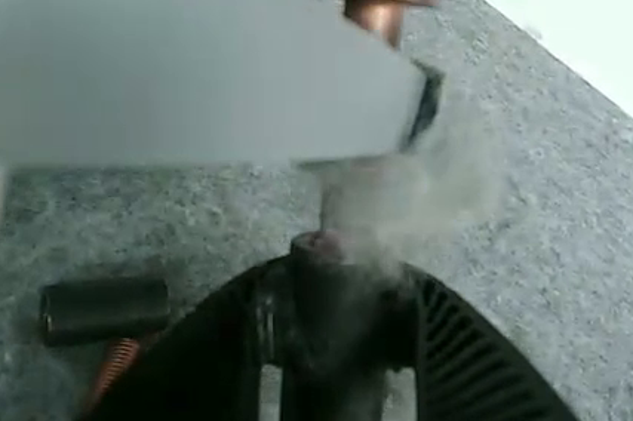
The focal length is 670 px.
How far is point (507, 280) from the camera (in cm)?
29.5
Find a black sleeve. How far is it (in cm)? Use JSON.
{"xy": [328, 387], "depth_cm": 10.6}
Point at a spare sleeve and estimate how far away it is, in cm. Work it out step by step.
Location: (103, 312)
Opposite edges: (102, 278), (107, 339)
Size in pixels = √((107 - 102)² + (339 - 278)²) = 61 px
Physical size ≈ 1.8 cm
Distance = focal length · physical size / size in pixels = 670 · 1.8 / 61 = 19.8 cm
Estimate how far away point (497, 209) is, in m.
0.327
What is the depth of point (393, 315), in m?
0.108
